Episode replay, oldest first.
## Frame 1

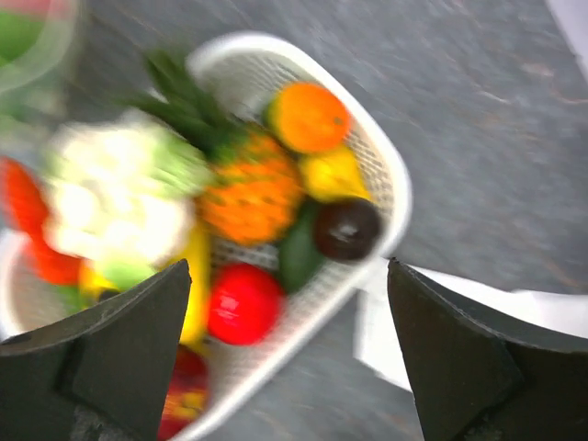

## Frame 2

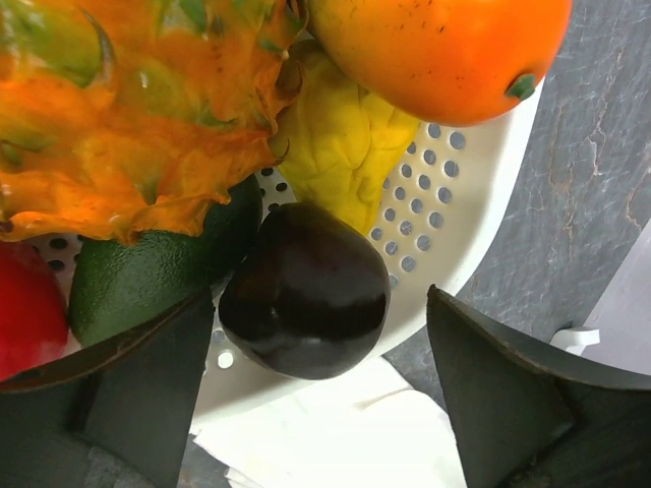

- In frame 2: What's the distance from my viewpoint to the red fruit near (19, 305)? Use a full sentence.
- The distance between the lens and the red fruit near (19, 305) is 13 cm.
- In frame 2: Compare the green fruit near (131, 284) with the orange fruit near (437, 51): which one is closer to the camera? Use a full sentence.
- Depth-wise, of the green fruit near (131, 284) and the orange fruit near (437, 51), the nearer is the orange fruit.
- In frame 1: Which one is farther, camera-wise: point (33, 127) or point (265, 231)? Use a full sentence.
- Checking point (33, 127) against point (265, 231), the farther from the camera turns out to be point (33, 127).
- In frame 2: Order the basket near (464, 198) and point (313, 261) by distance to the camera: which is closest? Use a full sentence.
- Between the basket near (464, 198) and point (313, 261), the lens is nearest to point (313, 261).
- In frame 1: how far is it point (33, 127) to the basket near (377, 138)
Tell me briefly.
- Straight-line distance, point (33, 127) to the basket near (377, 138): 36 cm.
